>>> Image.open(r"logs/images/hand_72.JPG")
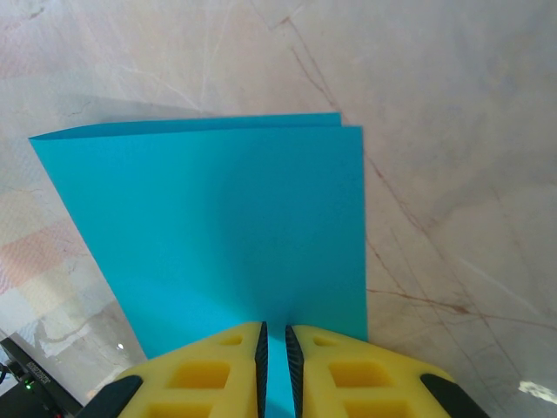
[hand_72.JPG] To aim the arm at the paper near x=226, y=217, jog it 0.01 m left and 0.03 m up.
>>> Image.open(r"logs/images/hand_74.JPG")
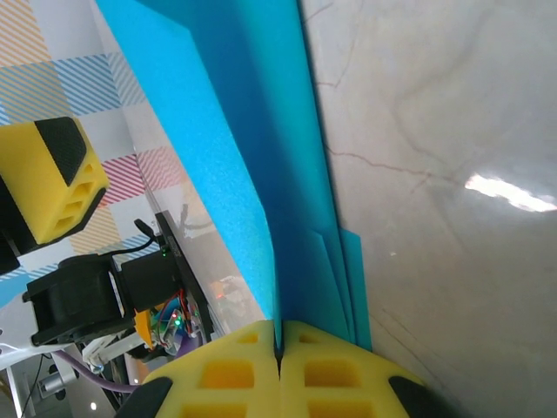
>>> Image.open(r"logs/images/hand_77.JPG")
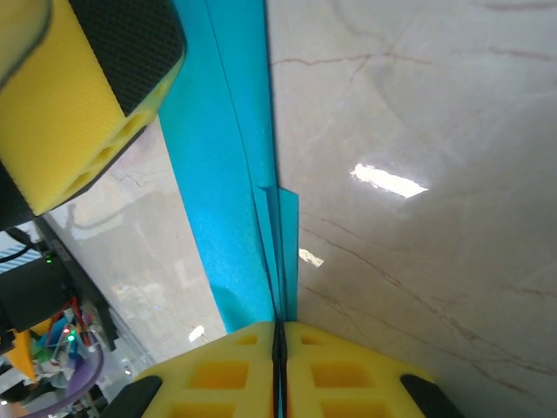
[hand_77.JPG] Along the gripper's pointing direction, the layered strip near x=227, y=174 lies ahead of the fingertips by 0.01 m.
